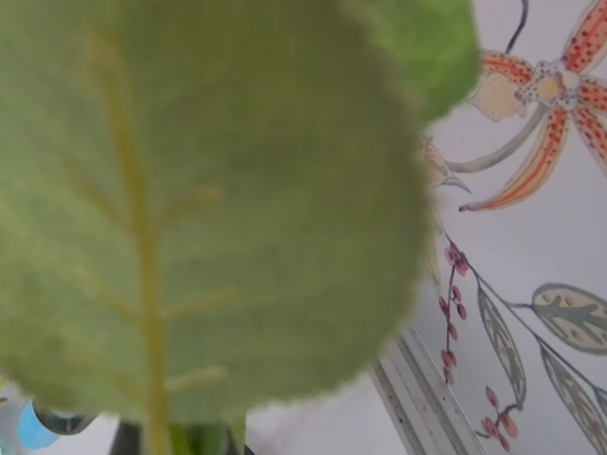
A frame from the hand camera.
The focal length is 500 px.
Input: Range to the surface at (504, 429), in centimetres?
Output: Roughly 45.5cm.
Input: how far the surface at (583, 309) from the surface at (504, 429)
Give it in centimetres.
Output: Roughly 15.8cm.
Input: How far off is the surface at (163, 422) from whoever took this picture, in centimetres?
Output: Roughly 7.4cm.
Input: I'd like to know the distance between the surface at (599, 130) and the surface at (569, 171). Give it in centimetres.
Output: Roughly 3.0cm.
Input: At what distance from the camera does the surface at (599, 130) appear, in centimetres?
Output: Roughly 27.6cm.
Input: Along the camera's depth axis, how much farther is the surface at (470, 276) than the surface at (583, 309), in centimetres?
Output: Roughly 9.9cm.
Input: Work out whether the surface at (569, 171) or the surface at (172, 363) is the more distant one.
Output: The surface at (569, 171).
